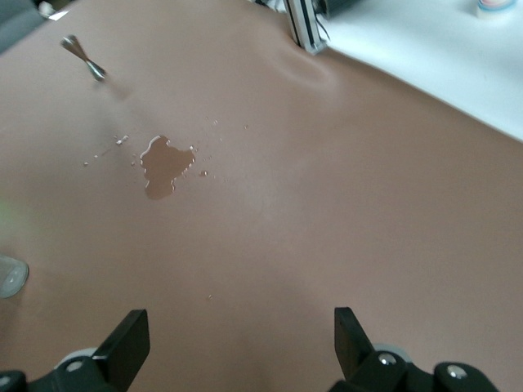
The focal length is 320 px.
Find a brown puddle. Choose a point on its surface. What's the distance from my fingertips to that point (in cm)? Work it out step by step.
Where the fingertips would meet: at (242, 312), depth ≈ 16.4 cm
Brown puddle: at (164, 162), depth ≈ 64.8 cm
Ahead = object depth − fingertip depth = 64.8 − 16.4 = 48.4 cm
Right of the fingertips ≈ -19.2 cm
Down from the fingertips ≈ -13.1 cm
Straight-line distance = √(ahead² + right² + down²) = √(48.4² + (-19.2)² + (-13.1)²) = 53.7 cm
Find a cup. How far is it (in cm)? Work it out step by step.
Pixel: (13, 269)
Opposite edges: (14, 259), (14, 294)
Apparent size = 294 − 259 = 35 px
True size ≈ 6.9 cm
Distance = focal length × true size / apparent size = 320 × 6.9 / 35 = 63.1 cm
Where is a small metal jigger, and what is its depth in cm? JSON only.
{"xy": [96, 73], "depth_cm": 90.4}
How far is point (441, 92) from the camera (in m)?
0.519
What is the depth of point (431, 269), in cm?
38.6
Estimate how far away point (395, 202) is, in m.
0.444
